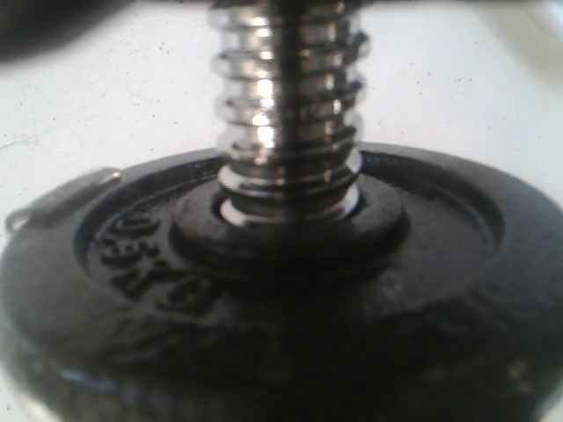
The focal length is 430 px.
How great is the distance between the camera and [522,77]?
197 mm

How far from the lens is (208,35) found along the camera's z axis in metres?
0.179

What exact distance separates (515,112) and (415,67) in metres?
0.051

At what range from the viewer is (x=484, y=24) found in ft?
0.640

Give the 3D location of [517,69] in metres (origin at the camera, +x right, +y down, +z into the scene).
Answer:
(0.107, -0.055, 0.197)

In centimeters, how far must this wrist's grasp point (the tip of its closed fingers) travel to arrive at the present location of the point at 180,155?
8.4

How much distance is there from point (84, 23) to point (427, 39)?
0.471 ft

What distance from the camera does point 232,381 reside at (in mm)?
63

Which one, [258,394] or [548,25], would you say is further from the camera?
[548,25]

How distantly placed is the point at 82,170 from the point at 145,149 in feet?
0.087

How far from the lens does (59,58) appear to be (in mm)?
175

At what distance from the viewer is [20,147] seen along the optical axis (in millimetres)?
178

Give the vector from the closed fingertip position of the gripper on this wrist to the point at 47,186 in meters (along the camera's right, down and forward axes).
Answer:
(-0.097, -0.034, 0.059)

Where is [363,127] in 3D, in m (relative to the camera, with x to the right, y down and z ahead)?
(0.036, -0.027, 0.184)

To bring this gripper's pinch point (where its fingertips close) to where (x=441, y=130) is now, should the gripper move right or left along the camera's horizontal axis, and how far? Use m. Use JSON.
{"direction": "right", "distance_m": 0.070}

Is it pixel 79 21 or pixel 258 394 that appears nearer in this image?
pixel 258 394

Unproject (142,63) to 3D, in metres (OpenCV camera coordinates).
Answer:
(-0.055, -0.052, 0.176)

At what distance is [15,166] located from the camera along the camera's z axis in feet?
0.582

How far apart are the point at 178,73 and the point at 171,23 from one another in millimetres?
20

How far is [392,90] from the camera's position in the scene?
0.190 m

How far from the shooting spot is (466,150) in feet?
0.641

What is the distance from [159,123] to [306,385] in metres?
0.141

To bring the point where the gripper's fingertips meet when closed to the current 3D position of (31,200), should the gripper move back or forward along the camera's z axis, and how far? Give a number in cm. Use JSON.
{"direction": "forward", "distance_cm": 5.6}

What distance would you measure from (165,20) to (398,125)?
4.22 inches
